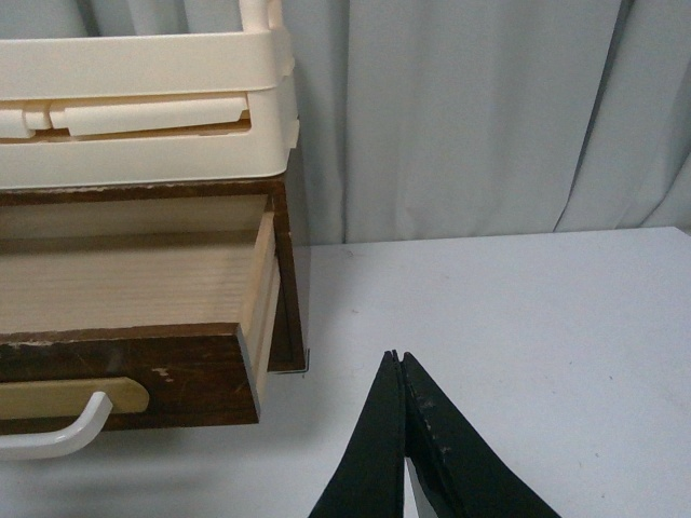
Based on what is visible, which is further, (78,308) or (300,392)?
(300,392)

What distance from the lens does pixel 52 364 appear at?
0.744ft

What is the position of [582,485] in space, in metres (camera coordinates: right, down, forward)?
(0.199, 0.186, 0.358)

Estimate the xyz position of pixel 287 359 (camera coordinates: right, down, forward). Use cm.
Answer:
(-6.1, 10.0, 44.8)

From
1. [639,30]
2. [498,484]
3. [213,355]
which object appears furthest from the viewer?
[639,30]

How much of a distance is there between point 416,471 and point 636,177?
0.722 m

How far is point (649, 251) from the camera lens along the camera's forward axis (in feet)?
2.155

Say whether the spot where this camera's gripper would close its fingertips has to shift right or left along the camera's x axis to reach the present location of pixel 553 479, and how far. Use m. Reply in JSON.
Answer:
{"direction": "right", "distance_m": 0.169}

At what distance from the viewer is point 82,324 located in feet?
1.109

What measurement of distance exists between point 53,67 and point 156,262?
6.83 inches

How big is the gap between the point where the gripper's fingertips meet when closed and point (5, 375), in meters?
0.233

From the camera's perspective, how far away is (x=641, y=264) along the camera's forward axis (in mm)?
629

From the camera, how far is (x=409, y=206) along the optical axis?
647 millimetres

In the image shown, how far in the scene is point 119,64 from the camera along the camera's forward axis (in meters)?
0.296

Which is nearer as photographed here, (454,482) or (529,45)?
(454,482)

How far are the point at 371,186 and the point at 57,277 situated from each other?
15.84 inches

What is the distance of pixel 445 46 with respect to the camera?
20.43 inches

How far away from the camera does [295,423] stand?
40.7 centimetres

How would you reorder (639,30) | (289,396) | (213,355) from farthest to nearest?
(639,30) > (289,396) > (213,355)

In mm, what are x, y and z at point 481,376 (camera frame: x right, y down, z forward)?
(145, 120, 459)

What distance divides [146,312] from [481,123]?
1.551ft

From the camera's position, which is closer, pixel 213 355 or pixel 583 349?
pixel 213 355

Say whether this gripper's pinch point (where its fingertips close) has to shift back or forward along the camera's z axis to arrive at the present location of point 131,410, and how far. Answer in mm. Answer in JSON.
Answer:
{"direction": "forward", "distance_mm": 145}

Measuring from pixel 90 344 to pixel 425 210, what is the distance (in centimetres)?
51.7

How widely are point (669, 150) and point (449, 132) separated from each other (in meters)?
0.339

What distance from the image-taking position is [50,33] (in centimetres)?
48.2

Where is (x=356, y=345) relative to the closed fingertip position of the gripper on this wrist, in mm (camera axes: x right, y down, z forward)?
(5, 72, 399)
